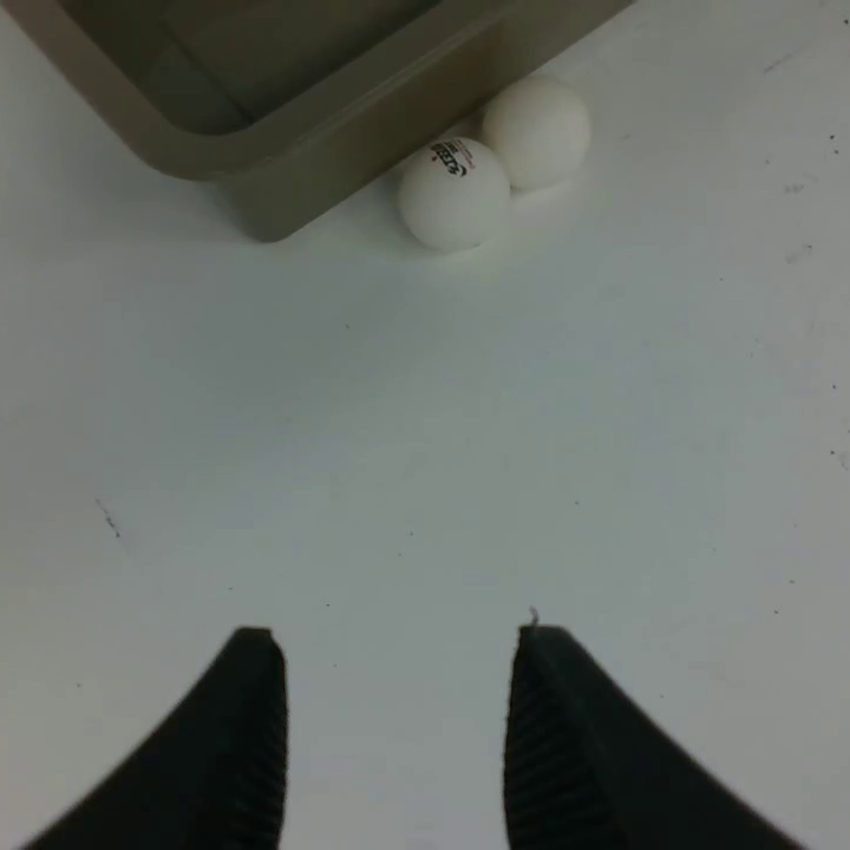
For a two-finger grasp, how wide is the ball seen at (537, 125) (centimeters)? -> Approximately 3.7 centimeters
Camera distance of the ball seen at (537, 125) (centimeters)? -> Approximately 38.3 centimeters
